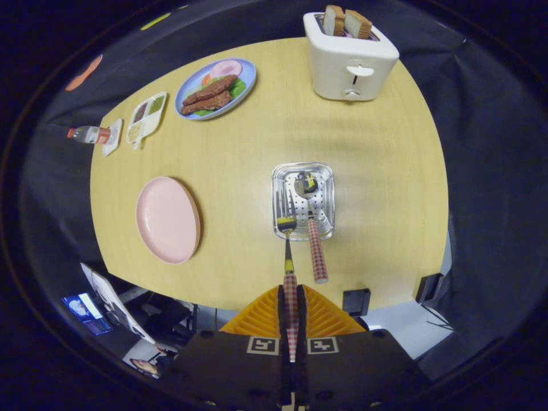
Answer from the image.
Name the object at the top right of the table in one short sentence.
It is a toaster with bread in it.
Give me the range from the camera to the smooth pink plate at x=167, y=220.
Around 37.2 cm.
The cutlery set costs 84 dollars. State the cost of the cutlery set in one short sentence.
The cutlery set costs 84 dollars.
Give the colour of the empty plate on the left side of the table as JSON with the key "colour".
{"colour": "pink"}
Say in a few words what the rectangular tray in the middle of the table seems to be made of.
Shiny silver metal
